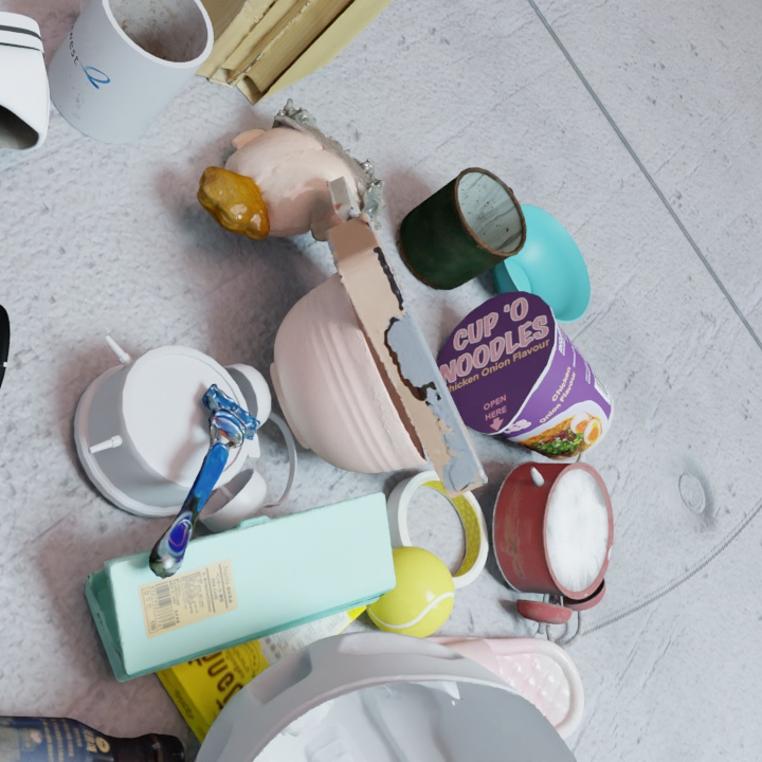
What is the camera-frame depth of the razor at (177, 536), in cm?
57.1
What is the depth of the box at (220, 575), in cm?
58.8
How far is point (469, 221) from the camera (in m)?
0.825
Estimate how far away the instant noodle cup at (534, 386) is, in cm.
82.4
